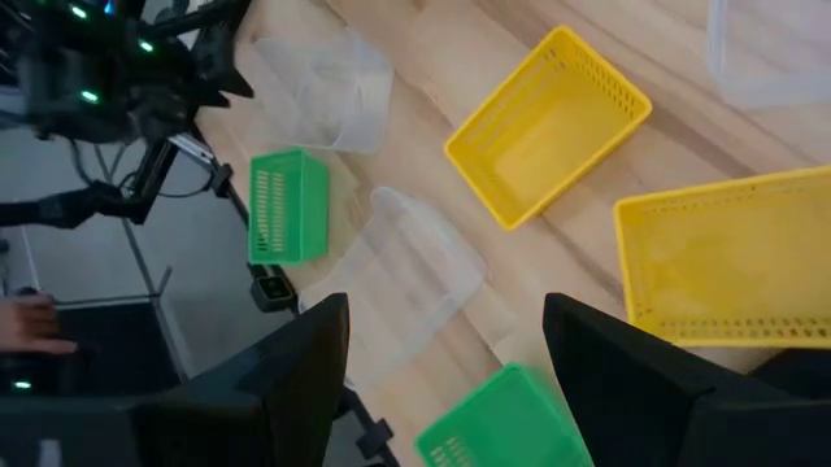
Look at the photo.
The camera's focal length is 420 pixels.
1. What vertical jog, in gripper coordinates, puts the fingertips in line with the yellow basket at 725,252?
Down: 72 millimeters.
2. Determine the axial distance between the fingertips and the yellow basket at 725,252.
210 millimeters.
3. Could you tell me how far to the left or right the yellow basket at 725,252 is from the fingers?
Right: 239 millimeters.
